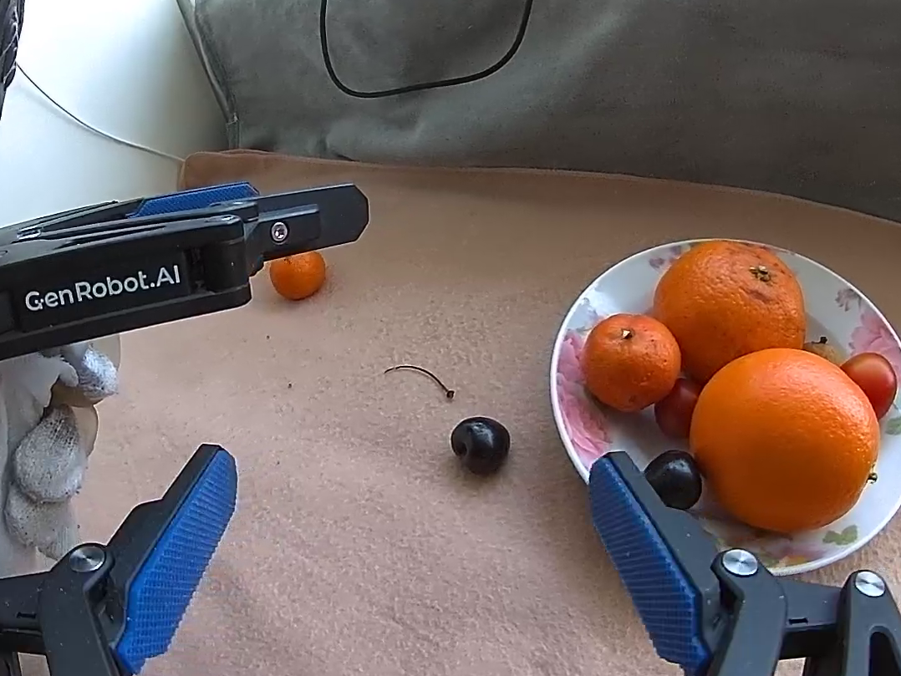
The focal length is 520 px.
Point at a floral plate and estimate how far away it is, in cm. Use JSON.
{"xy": [843, 315], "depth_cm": 19.0}
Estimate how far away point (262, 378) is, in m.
0.295
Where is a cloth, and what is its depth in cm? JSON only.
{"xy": [411, 669], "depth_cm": 15.7}
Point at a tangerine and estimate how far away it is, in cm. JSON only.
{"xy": [782, 436], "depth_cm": 12.7}
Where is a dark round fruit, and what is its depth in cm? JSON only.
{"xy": [481, 439], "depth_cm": 21.0}
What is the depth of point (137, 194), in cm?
44.2
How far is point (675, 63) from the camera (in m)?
0.242
